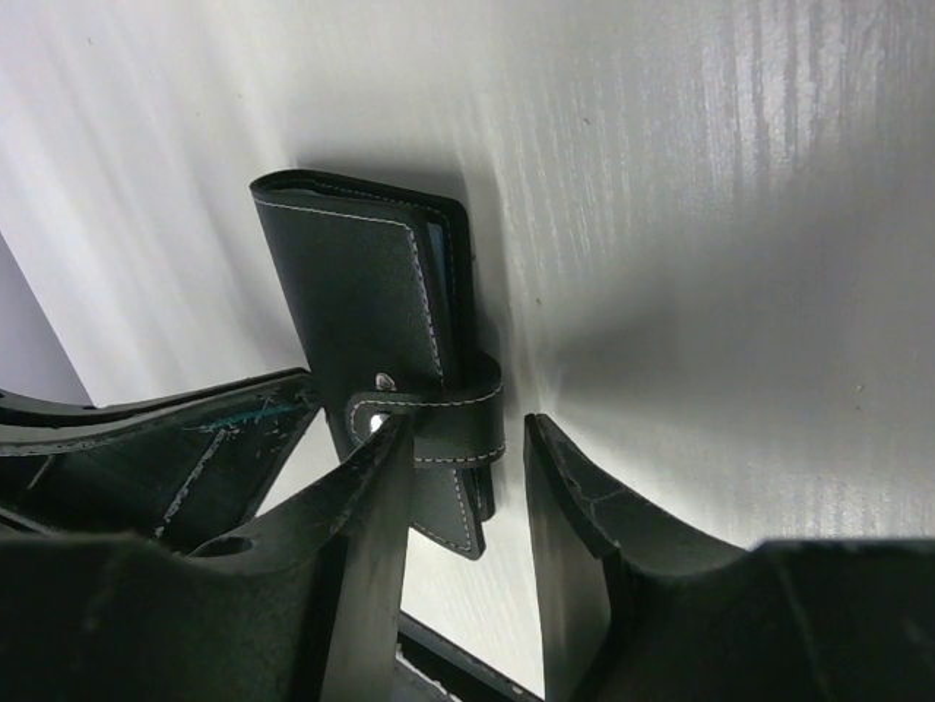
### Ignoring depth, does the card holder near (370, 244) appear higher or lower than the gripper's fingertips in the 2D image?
Higher.

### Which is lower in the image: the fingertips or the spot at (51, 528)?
The spot at (51, 528).

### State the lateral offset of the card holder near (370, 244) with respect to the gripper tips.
Left by 23 mm.

